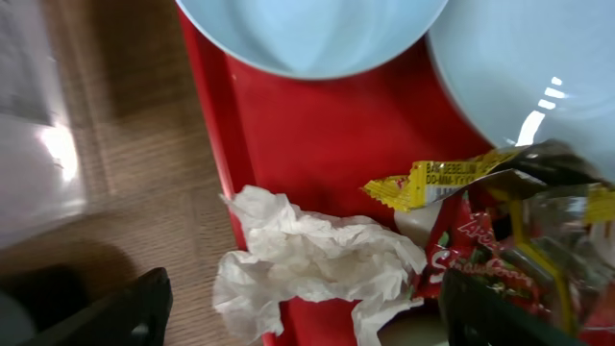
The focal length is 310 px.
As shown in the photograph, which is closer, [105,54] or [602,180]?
[602,180]

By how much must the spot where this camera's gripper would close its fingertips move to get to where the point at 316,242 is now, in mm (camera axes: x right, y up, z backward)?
(5, 4, -39)

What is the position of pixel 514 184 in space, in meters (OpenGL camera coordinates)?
(0.085, -0.004, -0.127)

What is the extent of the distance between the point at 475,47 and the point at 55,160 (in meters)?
0.228

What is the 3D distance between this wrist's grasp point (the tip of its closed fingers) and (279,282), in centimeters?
4.3

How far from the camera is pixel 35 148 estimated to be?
6.22 inches

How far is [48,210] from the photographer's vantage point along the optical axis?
16.0 cm

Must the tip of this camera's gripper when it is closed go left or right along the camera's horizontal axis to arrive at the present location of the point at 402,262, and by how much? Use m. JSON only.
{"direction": "right", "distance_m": 0.040}

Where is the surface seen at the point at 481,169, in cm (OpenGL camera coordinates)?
(6.6, 0.2, -11.9)

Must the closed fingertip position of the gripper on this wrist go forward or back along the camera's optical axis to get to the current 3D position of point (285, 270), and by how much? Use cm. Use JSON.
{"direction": "forward", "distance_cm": 3.9}

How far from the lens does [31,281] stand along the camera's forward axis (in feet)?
0.525

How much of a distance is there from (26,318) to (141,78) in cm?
12.5

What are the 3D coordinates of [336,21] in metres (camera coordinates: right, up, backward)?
(0.015, 0.080, -0.164)

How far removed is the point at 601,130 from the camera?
0.170 m

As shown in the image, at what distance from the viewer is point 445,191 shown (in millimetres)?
122

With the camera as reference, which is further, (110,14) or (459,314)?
(110,14)

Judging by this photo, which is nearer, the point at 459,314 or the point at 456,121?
the point at 459,314

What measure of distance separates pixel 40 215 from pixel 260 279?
122mm

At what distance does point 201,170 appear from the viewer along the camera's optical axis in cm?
16.5

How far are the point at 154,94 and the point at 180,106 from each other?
0.015m

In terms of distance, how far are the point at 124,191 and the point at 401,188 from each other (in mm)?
141

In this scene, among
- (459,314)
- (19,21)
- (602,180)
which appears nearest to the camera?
(459,314)

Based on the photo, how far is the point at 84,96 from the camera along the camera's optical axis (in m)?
0.160

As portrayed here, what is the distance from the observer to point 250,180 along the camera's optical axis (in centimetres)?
16.2

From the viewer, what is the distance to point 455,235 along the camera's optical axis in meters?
0.132

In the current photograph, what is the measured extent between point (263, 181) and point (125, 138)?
0.075 meters

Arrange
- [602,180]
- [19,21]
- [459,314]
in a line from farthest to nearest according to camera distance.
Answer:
[19,21] → [602,180] → [459,314]
